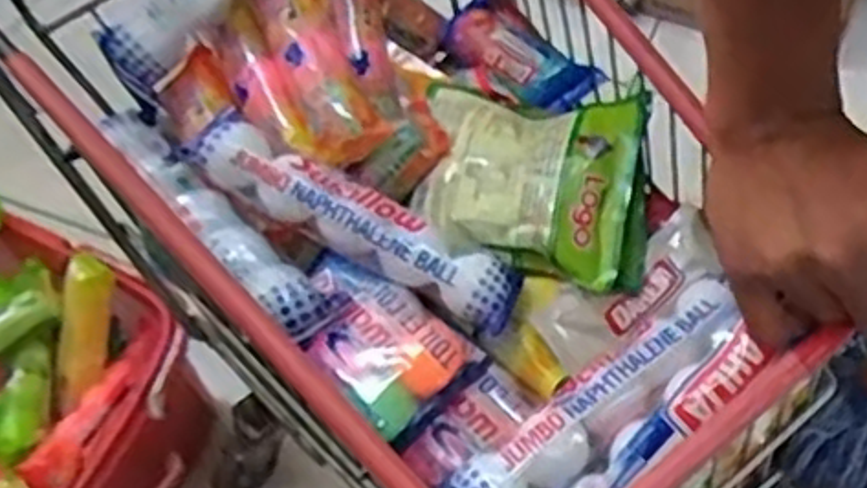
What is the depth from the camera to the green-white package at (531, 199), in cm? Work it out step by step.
Edges: (413, 199), (642, 199)
True span across the line of sight ≈ 13.1 cm
Span in the image = 642 - 413 = 229 px
Focal length ≈ 1030 px
Distance from the camera = focal length * true span / span in the image = 1030 * 13.1 / 229 = 58.9 cm
